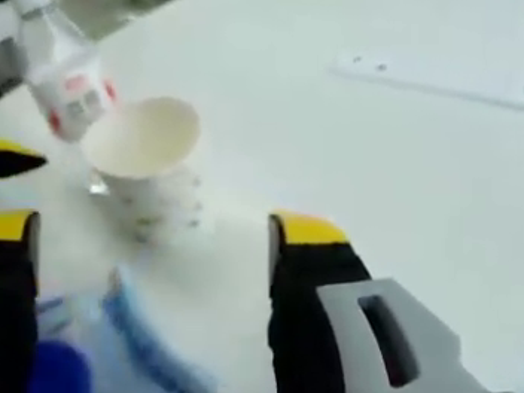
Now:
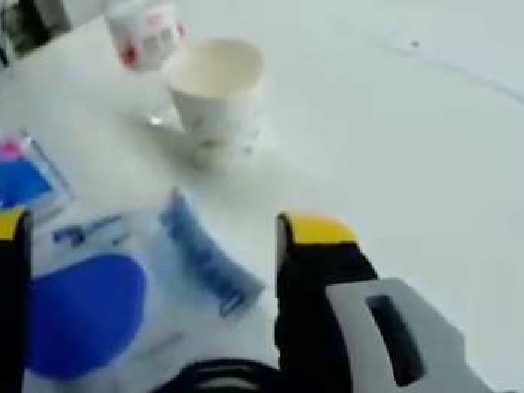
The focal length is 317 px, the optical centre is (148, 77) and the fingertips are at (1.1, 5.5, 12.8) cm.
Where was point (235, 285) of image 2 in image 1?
[181, 386]
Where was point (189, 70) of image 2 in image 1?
[112, 144]
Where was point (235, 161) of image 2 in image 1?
[180, 236]
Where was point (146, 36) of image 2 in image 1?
[68, 102]
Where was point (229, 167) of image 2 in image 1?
[174, 242]
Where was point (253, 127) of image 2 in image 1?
[194, 200]
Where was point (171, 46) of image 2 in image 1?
[98, 111]
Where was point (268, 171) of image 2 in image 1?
[221, 239]
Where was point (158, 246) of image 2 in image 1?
[101, 335]
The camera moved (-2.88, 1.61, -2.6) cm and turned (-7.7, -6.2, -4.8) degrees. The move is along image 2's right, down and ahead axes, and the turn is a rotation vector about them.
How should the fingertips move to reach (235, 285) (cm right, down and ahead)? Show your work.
Match in image 1: (181, 386)
Lens distortion: too large to triangulate
Depth ≈ 12.6 cm
Right of the camera ≈ 4.2 cm
Down from the camera ≈ 10.2 cm
From the fingertips = (right, down, depth) − fingertips = (4.2, 10.2, 12.6) − (1.1, 5.5, 12.8) = (3.1, 4.7, -0.2) cm
Would the fingertips close on that exact spot? no
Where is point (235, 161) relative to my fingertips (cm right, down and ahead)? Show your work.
Match in image 1: (180, 236)
Lens distortion: too large to triangulate
Depth ≈ 21.6 cm
Right of the camera ≈ 6.2 cm
Down from the camera ≈ 6.1 cm
From the fingertips = (right, down, depth) − fingertips = (6.2, 6.1, 21.6) − (1.1, 5.5, 12.8) = (5.1, 0.6, 8.8) cm
Would the fingertips close on that exact spot? no
